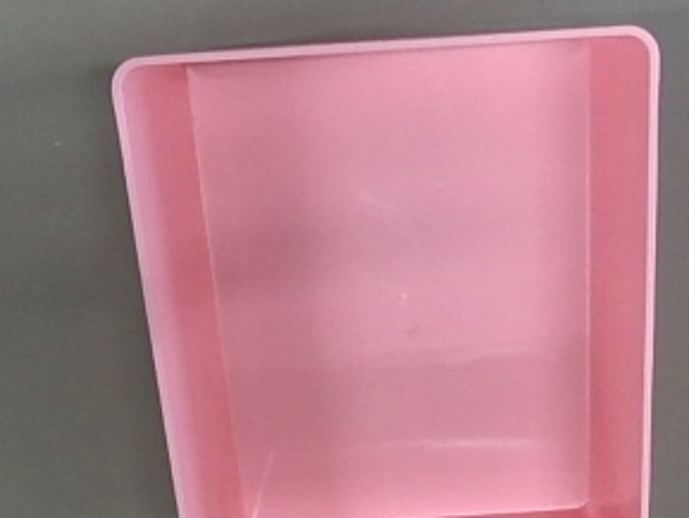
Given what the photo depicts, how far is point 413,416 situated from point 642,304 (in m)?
0.179

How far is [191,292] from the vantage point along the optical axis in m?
0.507

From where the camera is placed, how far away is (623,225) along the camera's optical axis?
458 mm

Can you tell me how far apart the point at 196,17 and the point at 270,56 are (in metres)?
0.110

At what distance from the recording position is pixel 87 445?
0.583m

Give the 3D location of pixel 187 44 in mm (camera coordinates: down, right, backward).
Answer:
(-116, -84, -498)

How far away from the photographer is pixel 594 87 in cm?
48.2

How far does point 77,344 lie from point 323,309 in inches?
5.83

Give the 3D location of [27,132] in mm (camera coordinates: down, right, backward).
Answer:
(-70, -174, -519)

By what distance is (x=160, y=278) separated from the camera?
18.07 inches

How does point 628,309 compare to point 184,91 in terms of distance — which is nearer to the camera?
point 628,309

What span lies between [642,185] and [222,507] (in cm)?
30.4

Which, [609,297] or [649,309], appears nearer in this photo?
[649,309]

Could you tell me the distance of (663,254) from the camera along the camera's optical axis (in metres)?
0.523

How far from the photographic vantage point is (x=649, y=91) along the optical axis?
1.306ft

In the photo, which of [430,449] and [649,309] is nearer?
[649,309]

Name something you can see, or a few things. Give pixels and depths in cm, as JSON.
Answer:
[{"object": "pink-red bin", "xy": [401, 273], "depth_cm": 53.6}]

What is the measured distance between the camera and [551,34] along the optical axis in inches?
15.47
